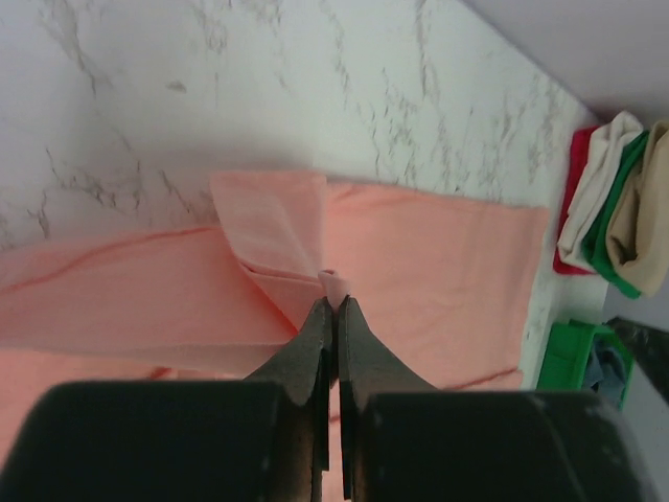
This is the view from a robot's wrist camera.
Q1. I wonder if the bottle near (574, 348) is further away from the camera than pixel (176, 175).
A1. I can't spot any bottle.

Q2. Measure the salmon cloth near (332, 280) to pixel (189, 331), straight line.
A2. Approx. 127 millimetres

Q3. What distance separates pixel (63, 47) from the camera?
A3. Approx. 215 millimetres

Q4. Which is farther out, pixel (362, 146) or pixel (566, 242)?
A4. Pixel (566, 242)

